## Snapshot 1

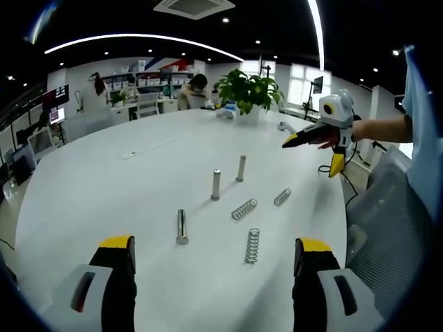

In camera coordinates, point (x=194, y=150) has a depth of 44.3 centimeters.
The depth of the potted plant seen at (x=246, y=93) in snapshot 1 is 67.9 centimeters.
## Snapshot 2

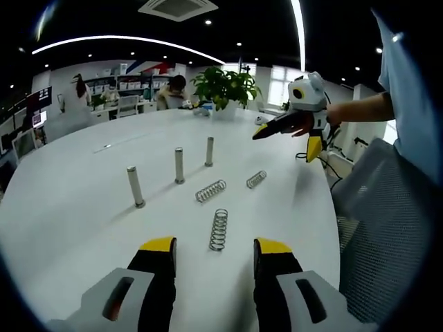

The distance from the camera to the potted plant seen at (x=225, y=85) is 67.3 centimeters.
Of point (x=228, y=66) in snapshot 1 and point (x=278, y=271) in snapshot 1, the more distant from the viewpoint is point (x=228, y=66) in snapshot 1.
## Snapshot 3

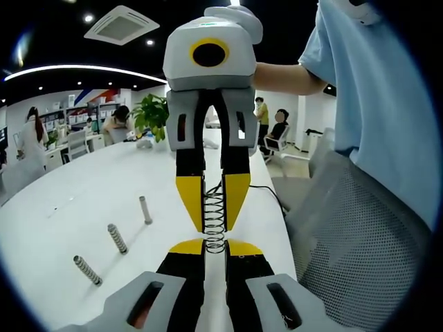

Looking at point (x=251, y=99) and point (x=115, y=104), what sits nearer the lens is point (x=251, y=99).
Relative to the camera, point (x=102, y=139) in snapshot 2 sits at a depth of 40.9 centimeters.
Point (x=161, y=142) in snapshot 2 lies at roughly 39.6 centimeters from the camera.
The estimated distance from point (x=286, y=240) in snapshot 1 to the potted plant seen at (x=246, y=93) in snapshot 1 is 71.4 centimeters.
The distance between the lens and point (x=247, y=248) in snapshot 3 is 8.5 centimeters.
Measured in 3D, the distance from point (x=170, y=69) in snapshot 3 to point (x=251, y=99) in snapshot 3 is 7.6 centimeters.
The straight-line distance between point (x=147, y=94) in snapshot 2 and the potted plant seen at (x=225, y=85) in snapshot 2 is 378.4 centimeters.
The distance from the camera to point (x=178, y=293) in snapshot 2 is 8.8 centimeters.
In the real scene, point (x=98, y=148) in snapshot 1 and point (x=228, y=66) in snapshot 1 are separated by 672.8 centimeters, point to point.
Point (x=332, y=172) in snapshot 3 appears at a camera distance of 19.8 centimeters.
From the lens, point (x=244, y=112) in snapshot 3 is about 11.9 centimeters away.
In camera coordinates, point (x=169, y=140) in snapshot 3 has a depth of 11.6 centimeters.
